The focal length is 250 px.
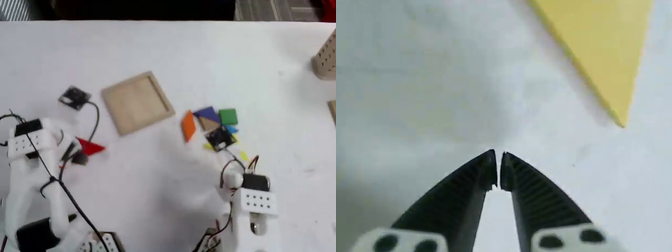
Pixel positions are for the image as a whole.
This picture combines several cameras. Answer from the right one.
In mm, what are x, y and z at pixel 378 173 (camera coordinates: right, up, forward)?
(-69, -26, 140)

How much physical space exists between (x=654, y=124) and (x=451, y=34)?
12.1cm

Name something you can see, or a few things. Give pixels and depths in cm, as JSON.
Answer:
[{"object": "yellow triangle", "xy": [598, 38], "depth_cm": 11.8}]

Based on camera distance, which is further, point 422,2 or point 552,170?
point 552,170

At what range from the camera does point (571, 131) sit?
0.454 ft

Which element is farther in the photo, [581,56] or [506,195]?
[506,195]

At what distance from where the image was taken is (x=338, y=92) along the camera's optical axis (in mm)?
128

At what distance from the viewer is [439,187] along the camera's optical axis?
10.3cm

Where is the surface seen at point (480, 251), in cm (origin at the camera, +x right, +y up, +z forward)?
(-1.5, -8.0, 15.8)

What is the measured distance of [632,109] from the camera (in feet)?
0.449

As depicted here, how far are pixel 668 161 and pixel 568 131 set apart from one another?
0.066 meters

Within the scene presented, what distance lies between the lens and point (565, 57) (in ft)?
0.416

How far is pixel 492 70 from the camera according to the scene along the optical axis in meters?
0.127

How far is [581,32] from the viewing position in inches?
4.61

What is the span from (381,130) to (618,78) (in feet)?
0.411

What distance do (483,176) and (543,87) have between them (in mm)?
56

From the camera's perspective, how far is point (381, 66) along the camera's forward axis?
0.410 ft
